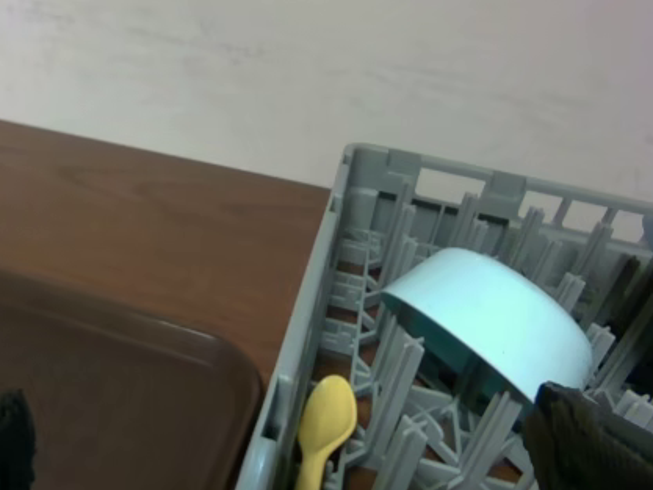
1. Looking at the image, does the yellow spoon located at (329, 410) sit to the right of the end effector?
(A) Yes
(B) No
A
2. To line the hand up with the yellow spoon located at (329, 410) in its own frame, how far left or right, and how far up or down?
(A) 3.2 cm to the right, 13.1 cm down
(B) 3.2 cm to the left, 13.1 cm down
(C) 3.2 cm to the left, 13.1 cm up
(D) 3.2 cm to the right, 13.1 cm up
A
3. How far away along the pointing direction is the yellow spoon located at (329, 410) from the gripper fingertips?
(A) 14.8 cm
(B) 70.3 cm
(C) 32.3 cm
A
